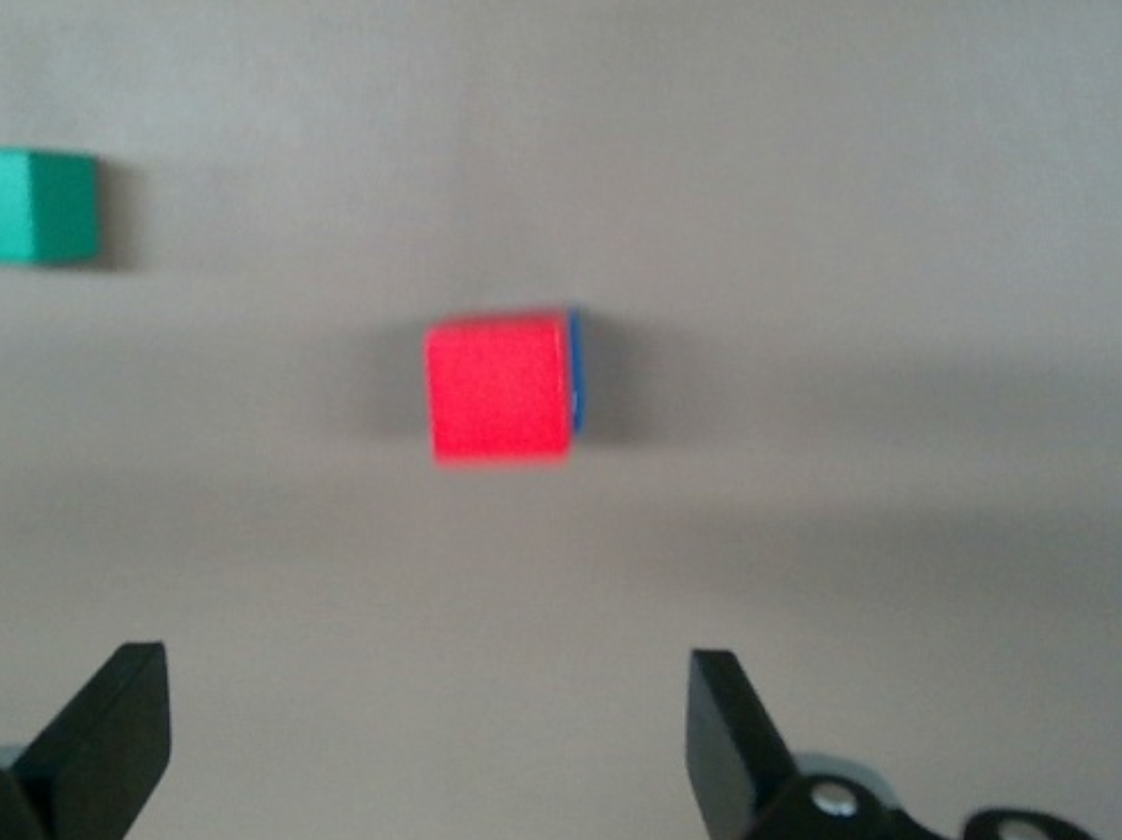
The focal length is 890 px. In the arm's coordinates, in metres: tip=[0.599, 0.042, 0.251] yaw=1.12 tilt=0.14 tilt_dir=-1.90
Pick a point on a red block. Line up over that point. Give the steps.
Red block: at (500, 390)
Going straight down, the gripper lands at: (524, 456)
Error right in the picture ≈ -0.008 m
Error up in the picture ≈ 0.024 m
Picture right, in the arm's axes = (cos(yaw), sin(yaw)) = (cos(1.12), sin(1.12)) = (0.436, 0.900)
Picture up, in the arm's axes = (-sin(yaw), cos(yaw)) = (-0.900, 0.436)
Move = error right · picture right + error up · picture up = -0.008 · (0.436, 0.900) + 0.024 · (-0.900, 0.436) = (-0.025, 0.003) m
New position = tip + move = (0.599, 0.042) + (-0.025, 0.003) = (0.574, 0.045) m
Distance to move = √((-0.025)² + 0.003²) = 0.025 m
Lined up before moving (within 0.02 m)? 0.025 ≥ 0.02, so no
